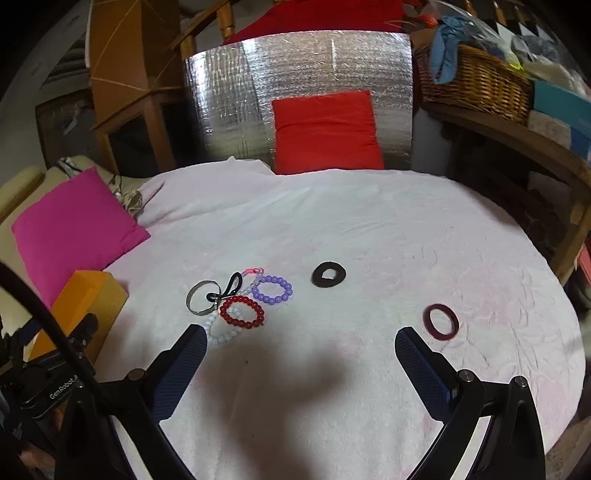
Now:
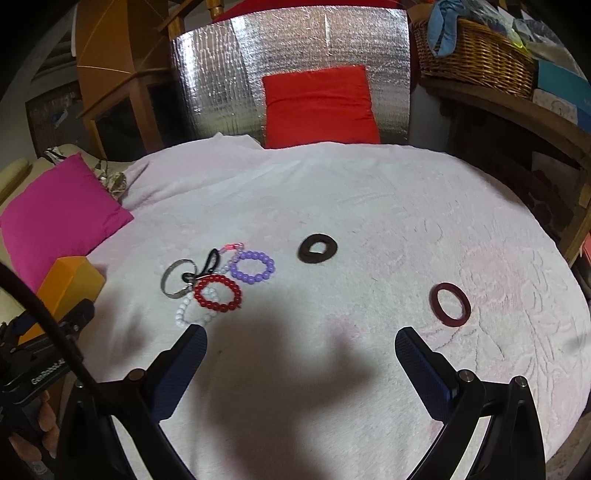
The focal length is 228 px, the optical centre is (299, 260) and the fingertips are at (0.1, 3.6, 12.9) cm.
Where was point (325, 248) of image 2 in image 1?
[335, 275]
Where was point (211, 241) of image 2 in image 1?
[231, 264]
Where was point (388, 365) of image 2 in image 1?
[387, 371]
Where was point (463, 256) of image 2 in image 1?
[455, 278]
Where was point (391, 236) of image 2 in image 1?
[391, 263]
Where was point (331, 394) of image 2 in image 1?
[339, 394]
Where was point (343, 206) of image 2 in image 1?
[350, 234]
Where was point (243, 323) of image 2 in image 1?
[266, 338]
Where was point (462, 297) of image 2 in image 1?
[452, 315]
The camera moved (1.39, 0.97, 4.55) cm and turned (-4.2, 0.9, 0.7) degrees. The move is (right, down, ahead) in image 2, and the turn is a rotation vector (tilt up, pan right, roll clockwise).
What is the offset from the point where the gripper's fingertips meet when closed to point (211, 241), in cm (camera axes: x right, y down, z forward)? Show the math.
Same point in image 1: (231, 264)
Lens distortion: too large to triangulate
Depth ≈ 32.7 cm
Right of the camera ≈ -13.4 cm
Down from the camera ≈ -2.9 cm
From the fingertips = (right, down, depth) − fingertips = (-13.4, -2.9, 32.7) − (0.1, 3.6, 12.9) = (-13.5, -6.5, 19.8) cm
Is that point where the fingertips would close? no
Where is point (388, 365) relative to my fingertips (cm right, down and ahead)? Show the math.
Same point in image 1: (387, 371)
Lens distortion: too large to triangulate
Depth ≈ 17.4 cm
Right of the camera ≈ 7.8 cm
Down from the camera ≈ 9.2 cm
From the fingertips = (right, down, depth) − fingertips = (7.8, 9.2, 17.4) − (0.1, 3.6, 12.9) = (7.7, 5.6, 4.5) cm
Is that point where the fingertips would close? no
